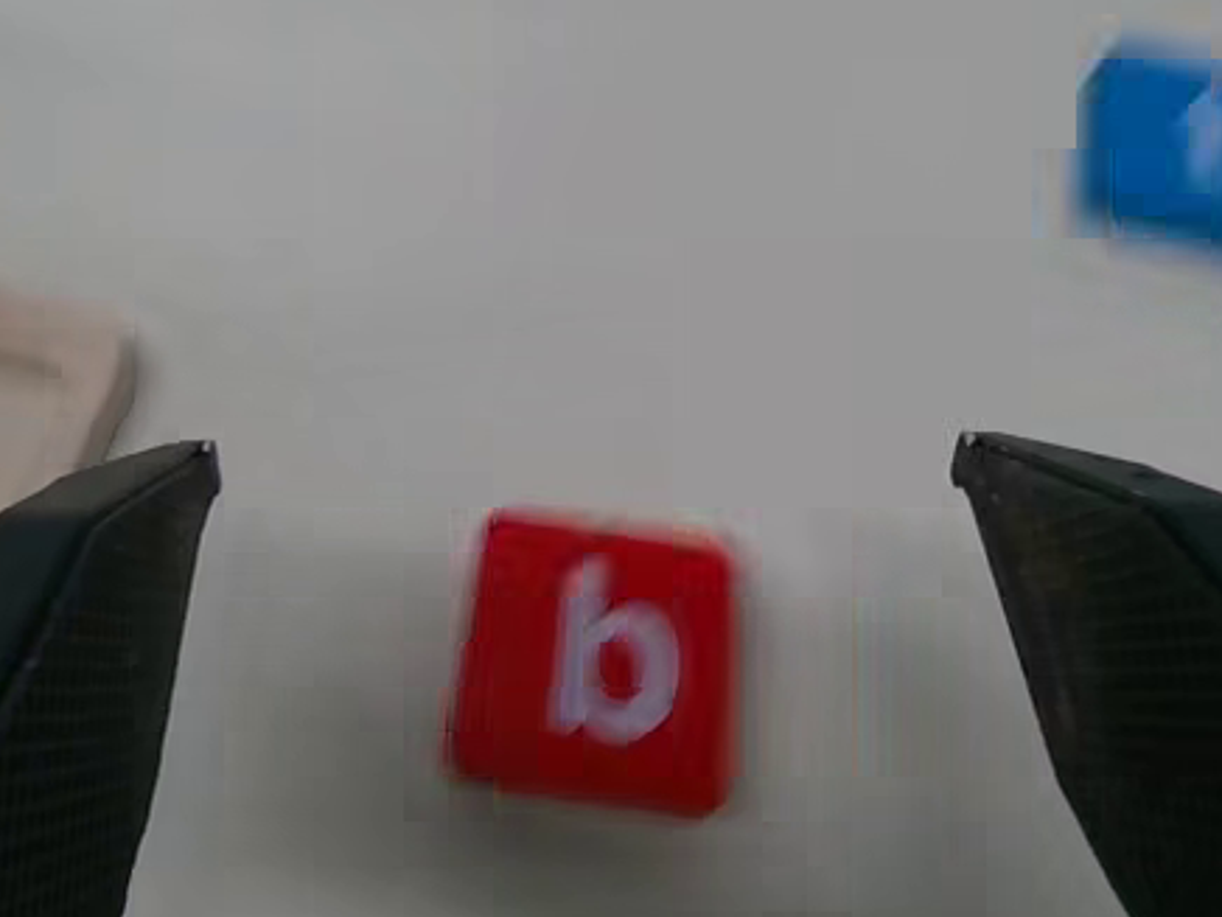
Operator: teleop here, will the red block seen at <595, 682> fit between the pads at 3 in open? True or false?
Robot: True.
Operator: Can you tell me which is farther away, the blue block seen at <1195, 147> or the red block seen at <595, 682>?
Robot: The blue block.
Operator: Could you tell me how far apart the blue block seen at <1195, 147> and the red block seen at <595, 682> really are?
Robot: 5.2 in.
